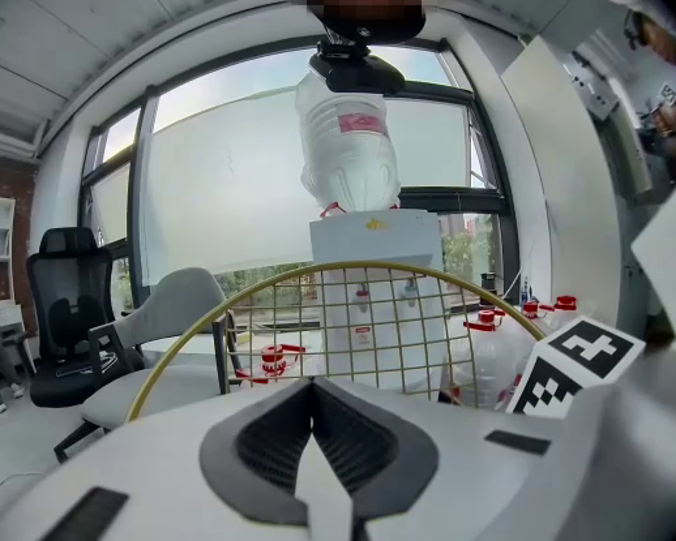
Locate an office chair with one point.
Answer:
(71, 325)

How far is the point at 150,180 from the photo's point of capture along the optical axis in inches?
40.30

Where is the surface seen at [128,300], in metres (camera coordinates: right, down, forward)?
(-1.702, 0.236, 1.057)

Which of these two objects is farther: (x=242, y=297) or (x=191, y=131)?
(x=191, y=131)

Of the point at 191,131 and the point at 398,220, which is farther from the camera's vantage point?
the point at 191,131

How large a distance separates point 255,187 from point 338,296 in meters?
1.013

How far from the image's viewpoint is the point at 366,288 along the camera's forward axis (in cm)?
41.0

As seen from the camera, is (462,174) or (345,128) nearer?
(345,128)

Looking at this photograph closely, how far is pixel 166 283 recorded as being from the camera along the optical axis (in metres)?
0.606

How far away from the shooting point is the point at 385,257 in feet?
1.364

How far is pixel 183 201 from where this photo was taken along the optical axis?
1055 millimetres

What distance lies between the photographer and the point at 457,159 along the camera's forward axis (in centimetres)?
117.2

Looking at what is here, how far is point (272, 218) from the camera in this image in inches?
43.22

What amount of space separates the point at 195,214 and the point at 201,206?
0.233 feet

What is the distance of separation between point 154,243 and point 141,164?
2.200 feet

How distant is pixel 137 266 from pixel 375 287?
5.257 ft

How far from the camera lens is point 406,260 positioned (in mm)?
425

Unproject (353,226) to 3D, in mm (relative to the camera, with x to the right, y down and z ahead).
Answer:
(32, -93, 409)
